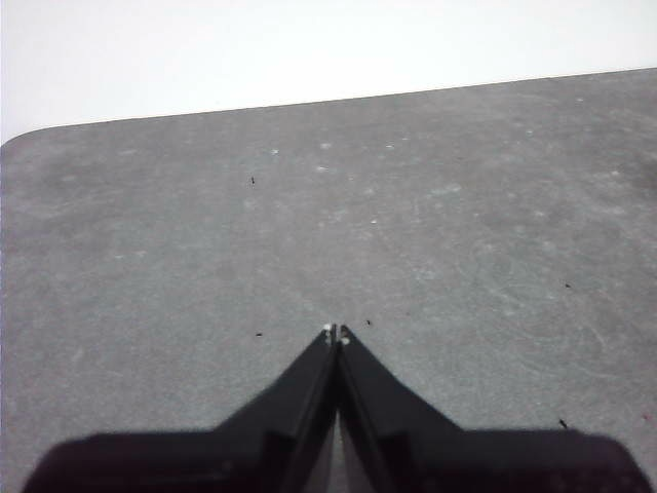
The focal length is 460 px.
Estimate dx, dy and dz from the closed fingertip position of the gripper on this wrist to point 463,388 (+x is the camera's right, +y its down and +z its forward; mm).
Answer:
(72, 53, 132)

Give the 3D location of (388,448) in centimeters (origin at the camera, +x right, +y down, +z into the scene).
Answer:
(0.8, 2.9, 6.7)

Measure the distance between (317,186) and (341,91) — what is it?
12.67 inches

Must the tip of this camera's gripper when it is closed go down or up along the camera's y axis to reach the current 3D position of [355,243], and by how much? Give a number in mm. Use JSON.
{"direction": "up", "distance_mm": 30}

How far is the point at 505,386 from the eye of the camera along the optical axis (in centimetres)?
26.5

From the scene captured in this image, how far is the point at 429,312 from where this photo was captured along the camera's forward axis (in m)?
0.319

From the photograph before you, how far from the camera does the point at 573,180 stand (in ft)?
1.565

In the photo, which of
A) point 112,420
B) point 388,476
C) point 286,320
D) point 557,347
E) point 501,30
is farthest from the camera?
point 501,30

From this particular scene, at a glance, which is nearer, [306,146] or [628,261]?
[628,261]

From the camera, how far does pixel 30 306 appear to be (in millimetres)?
343

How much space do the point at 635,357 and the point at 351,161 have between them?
35.2 centimetres

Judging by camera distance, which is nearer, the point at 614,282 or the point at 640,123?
the point at 614,282

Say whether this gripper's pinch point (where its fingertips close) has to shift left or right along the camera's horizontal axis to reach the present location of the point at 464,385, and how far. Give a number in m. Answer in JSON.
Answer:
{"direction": "right", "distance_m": 0.073}

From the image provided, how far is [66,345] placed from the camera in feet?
1.009

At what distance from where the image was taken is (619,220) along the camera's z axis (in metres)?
0.408

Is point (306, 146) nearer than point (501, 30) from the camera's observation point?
Yes

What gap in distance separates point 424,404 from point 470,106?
0.679 m

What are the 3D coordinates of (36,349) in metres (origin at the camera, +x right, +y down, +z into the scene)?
(-0.195, 0.067, 0.305)

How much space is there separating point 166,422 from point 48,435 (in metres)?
0.063

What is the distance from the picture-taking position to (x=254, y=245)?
0.400 meters

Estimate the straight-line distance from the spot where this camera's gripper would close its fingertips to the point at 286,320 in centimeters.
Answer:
19.0

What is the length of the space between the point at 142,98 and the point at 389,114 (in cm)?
37.2

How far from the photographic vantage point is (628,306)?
314 mm

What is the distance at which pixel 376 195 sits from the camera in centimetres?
47.0

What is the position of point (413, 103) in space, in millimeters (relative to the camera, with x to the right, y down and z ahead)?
(119, -224, 725)

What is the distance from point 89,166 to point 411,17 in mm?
505

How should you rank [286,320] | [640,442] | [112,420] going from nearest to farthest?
[640,442]
[112,420]
[286,320]
